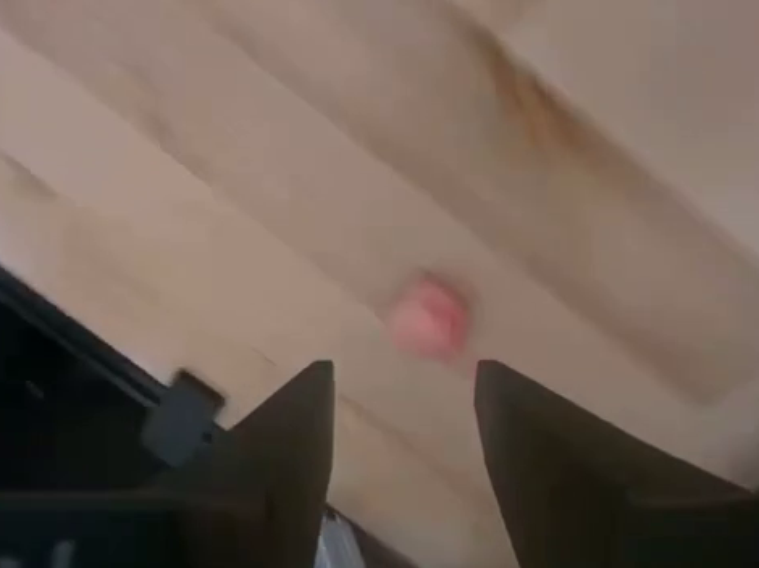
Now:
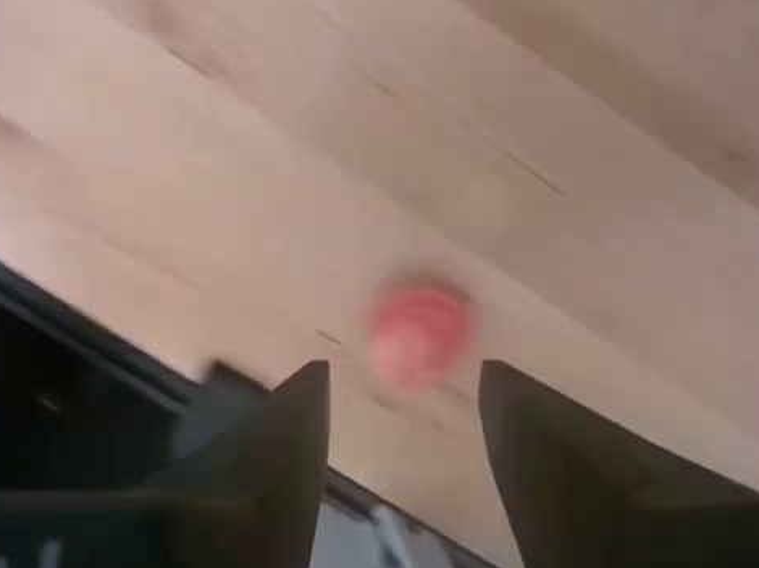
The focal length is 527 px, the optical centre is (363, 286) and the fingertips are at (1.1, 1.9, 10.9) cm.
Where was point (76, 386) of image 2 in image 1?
[59, 377]
